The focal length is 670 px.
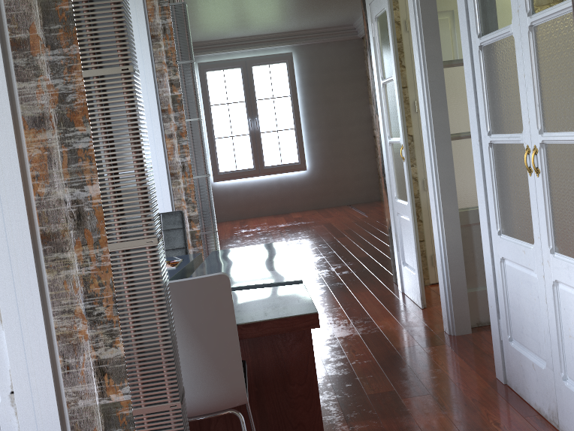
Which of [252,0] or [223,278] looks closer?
[223,278]

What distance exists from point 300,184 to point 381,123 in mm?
6369

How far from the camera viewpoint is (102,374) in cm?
160

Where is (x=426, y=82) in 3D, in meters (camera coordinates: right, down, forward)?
(0.80, -0.77, 3.78)

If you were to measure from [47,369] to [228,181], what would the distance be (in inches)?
382

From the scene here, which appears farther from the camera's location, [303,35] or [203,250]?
[303,35]

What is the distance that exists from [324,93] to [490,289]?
841 centimetres

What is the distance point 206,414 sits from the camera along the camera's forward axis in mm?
2173

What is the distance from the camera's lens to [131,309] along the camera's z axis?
1574 mm

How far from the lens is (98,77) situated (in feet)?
4.97

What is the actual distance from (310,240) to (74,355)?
6608 mm

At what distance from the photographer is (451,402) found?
3059mm

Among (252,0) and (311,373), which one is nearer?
(311,373)

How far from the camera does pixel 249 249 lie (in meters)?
3.94

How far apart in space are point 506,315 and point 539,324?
33 centimetres

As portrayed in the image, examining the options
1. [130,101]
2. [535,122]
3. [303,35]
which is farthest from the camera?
[303,35]

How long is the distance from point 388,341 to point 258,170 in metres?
7.35

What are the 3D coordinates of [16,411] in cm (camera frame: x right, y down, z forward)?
(-64, 47, 162)

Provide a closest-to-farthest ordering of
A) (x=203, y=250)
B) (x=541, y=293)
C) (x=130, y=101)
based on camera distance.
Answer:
1. (x=130, y=101)
2. (x=541, y=293)
3. (x=203, y=250)

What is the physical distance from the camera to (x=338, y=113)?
11.3 metres

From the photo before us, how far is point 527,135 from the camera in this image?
8.35 ft

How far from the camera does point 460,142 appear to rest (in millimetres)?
3941

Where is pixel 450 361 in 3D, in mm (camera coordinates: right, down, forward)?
(870, 774, 3558)
